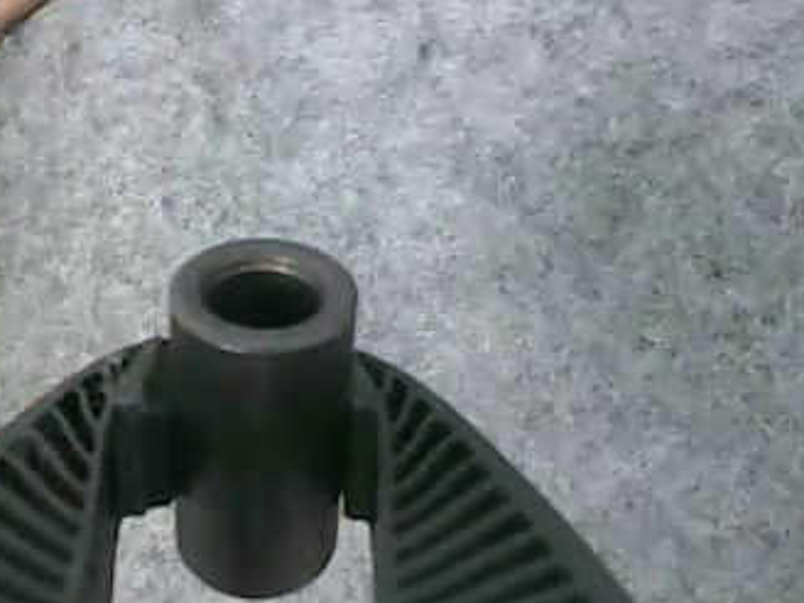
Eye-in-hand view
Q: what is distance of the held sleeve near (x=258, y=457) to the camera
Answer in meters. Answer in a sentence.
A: Along the camera's viewing axis, the held sleeve near (x=258, y=457) is 0.115m out.
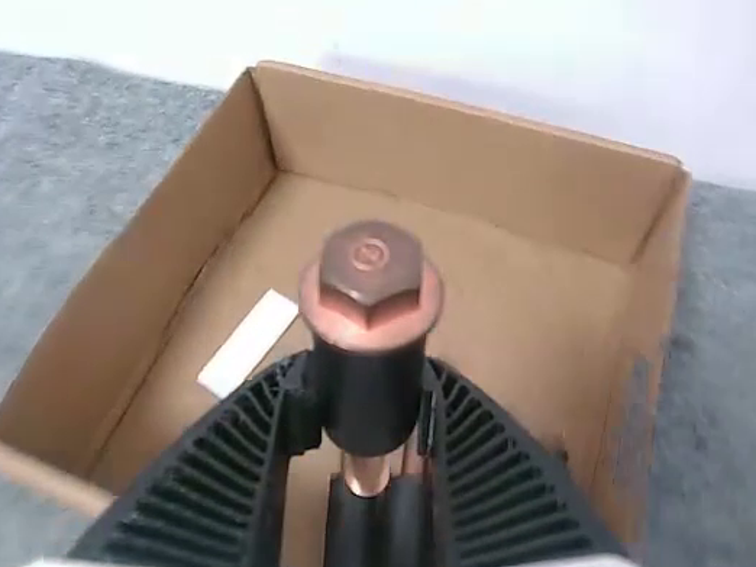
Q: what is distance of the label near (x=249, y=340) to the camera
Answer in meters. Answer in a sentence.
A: Along the camera's viewing axis, the label near (x=249, y=340) is 0.282m out.
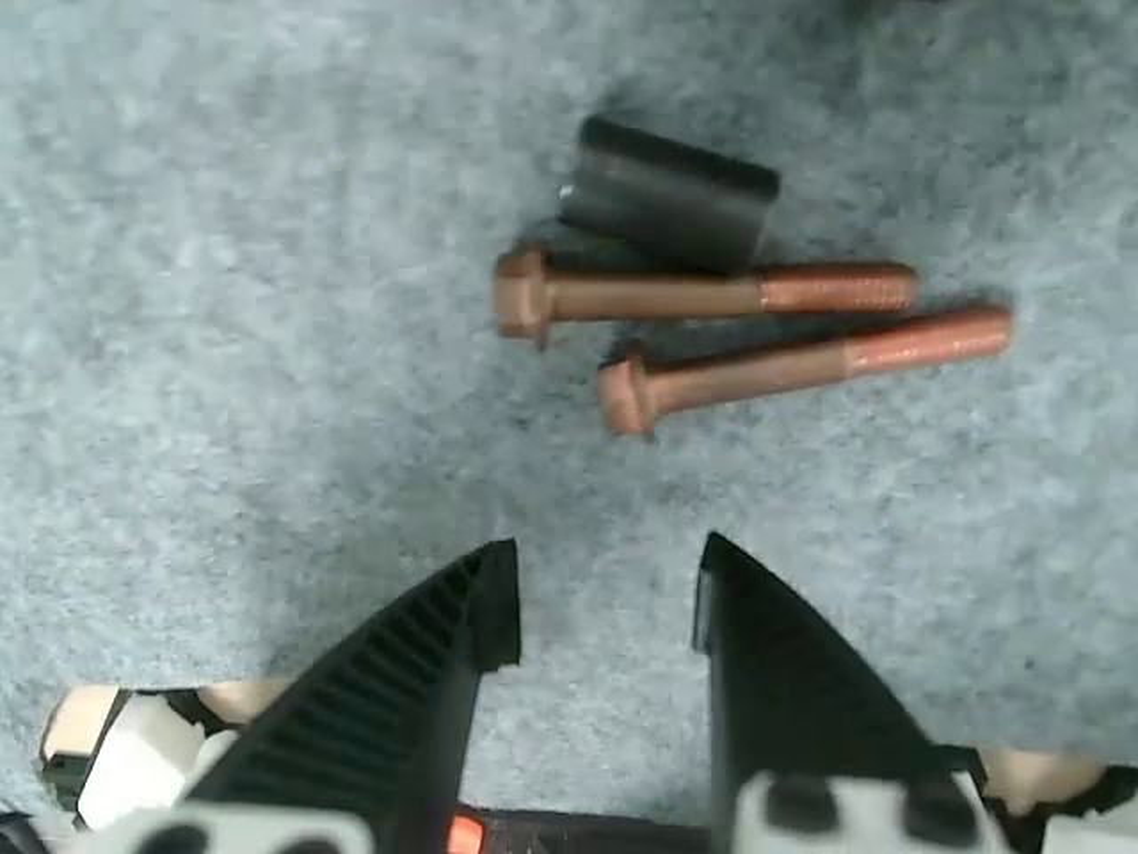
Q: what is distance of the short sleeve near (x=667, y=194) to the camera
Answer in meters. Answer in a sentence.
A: Along the camera's viewing axis, the short sleeve near (x=667, y=194) is 0.121m out.
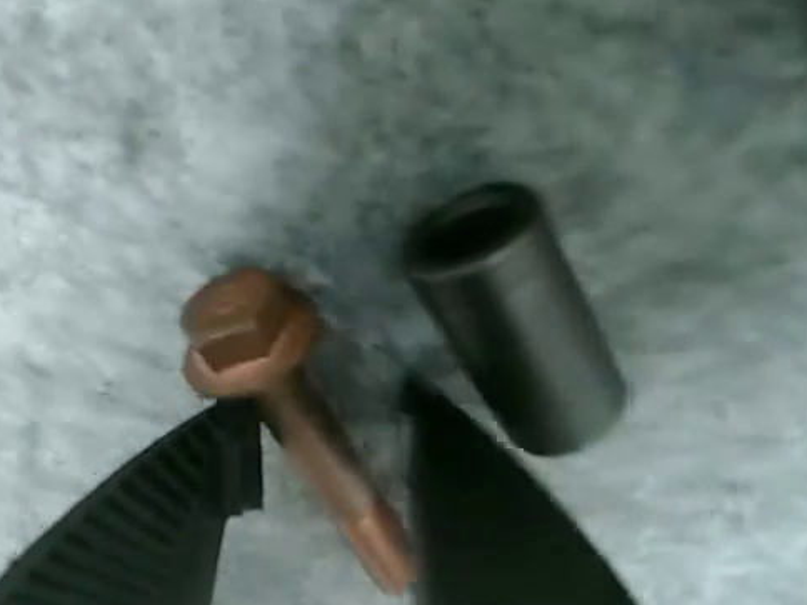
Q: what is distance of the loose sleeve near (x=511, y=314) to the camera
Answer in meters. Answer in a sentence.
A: Along the camera's viewing axis, the loose sleeve near (x=511, y=314) is 0.090m out.
